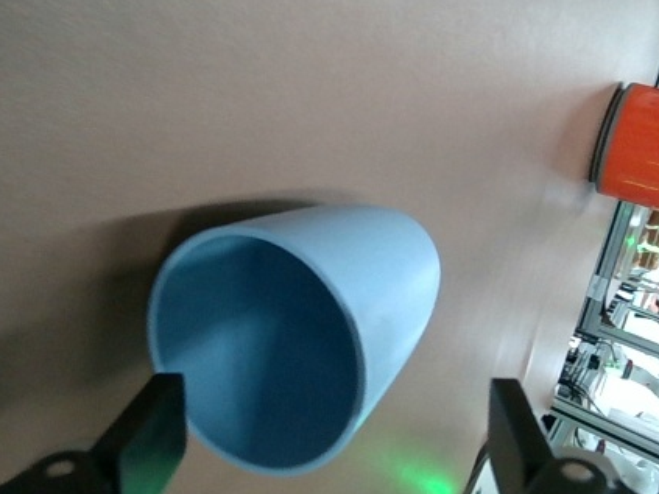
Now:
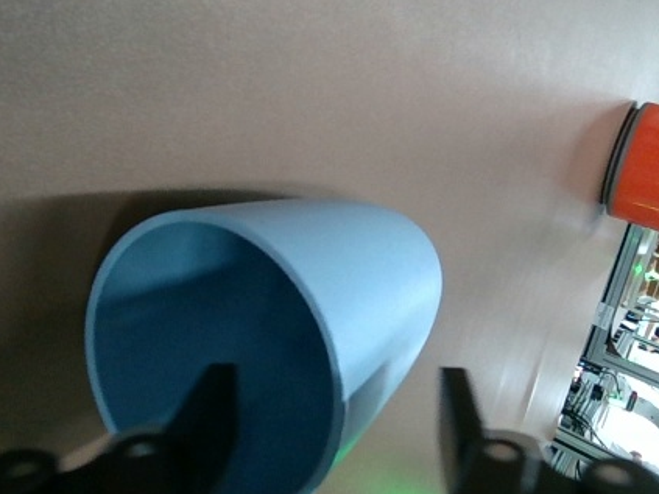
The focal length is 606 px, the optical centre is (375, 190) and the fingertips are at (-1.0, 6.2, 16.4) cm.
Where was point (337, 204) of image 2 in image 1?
[351, 210]
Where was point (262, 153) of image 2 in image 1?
[283, 165]
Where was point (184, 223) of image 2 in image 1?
[227, 237]
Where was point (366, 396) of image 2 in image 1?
[382, 371]
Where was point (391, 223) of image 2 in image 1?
[396, 224]
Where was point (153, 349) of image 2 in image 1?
[201, 339]
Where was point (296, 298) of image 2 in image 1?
[326, 297]
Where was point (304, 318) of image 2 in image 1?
[331, 313]
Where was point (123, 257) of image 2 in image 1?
[176, 269]
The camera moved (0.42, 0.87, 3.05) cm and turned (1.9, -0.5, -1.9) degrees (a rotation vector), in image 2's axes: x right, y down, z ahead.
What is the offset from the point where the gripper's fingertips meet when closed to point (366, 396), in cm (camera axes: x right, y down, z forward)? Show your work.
In image 1: (382, 371)
Lens distortion: small
With the camera's turn undone = (382, 371) rotated by (-1.9, 0.5, 1.9) degrees = (381, 393)
Parallax in x = 381 − 366 = 15 px
Pixels from centre = 381 − 375 = 6 px
Depth = (focal length × move right − pixels from centre × move ahead) ÷ parallax = (606 × 0.42 − 6 × 3.05) ÷ 15 = (254.52 − 18.3) ÷ 15 = 236.22 ÷ 15 = 15.7 cm
Right of the camera = (x − centre x) × depth ÷ focal length = (366 − 375) × 15.7 ÷ 606 = -0.2 cm
Down from the camera = (y − centre y) × depth ÷ focal length = (396 − 190) × 15.7 ÷ 606 = 5.3 cm
Offset = (right, down, depth) − fingertips = (-0.2, 5.3, 15.7) − (-1.0, 6.2, 16.4) = (0.8, -0.9, -0.7) cm
Between the fingers? yes
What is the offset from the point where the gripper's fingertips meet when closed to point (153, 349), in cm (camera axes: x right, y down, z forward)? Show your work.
In image 1: (201, 339)
Lens distortion: small
With the camera's turn undone = (201, 339) rotated by (-1.9, 0.5, 1.9) degrees = (200, 354)
Parallax in x = 200 − 153 = 47 px
Pixels from centre = 200 − 375 = -175 px
Depth = (focal length × move right − pixels from centre × move ahead) ÷ parallax = (606 × 0.42 − (-175) × 3.05) ÷ 47 = (254.52 − (-533.75)) ÷ 47 = 788.27 ÷ 47 = 16.8 cm
Right of the camera = (x − centre x) × depth ÷ focal length = (153 − 375) × 16.8 ÷ 606 = -6.2 cm
Down from the camera = (y − centre y) × depth ÷ focal length = (349 − 190) × 16.8 ÷ 606 = 4.4 cm
Offset = (right, down, depth) − fingertips = (-6.2, 4.4, 16.8) − (-1.0, 6.2, 16.4) = (-5.2, -1.8, 0.4) cm
Between the fingers? no
